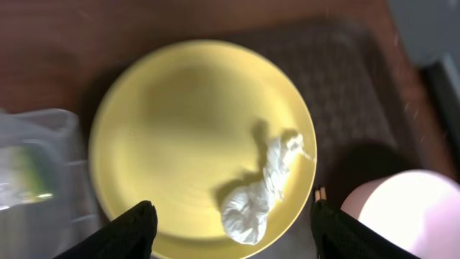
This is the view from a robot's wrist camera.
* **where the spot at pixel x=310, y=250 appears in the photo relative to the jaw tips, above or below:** below
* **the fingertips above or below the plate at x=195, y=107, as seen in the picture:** below
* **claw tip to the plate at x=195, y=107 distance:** 13.5cm
